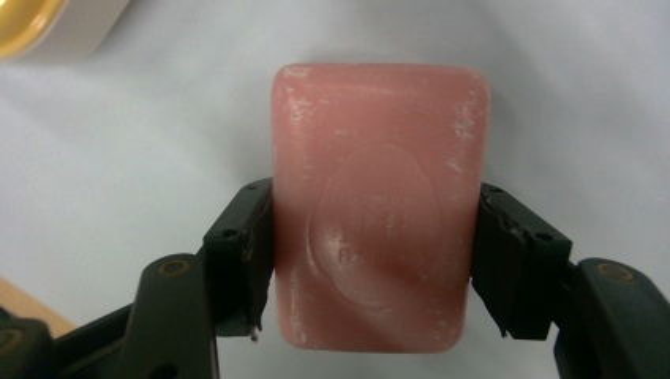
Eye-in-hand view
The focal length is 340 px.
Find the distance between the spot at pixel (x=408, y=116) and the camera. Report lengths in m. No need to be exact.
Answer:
Roughly 0.07 m.
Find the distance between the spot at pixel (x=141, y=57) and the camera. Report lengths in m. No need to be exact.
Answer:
Roughly 0.10 m.
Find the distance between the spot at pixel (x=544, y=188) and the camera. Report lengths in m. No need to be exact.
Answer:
Roughly 0.12 m.
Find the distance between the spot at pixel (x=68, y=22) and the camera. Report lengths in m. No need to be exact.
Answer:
Roughly 0.08 m.
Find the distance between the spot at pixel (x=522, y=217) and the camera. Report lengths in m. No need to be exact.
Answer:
Roughly 0.07 m.
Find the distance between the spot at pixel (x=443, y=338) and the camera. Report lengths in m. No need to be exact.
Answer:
Roughly 0.08 m.
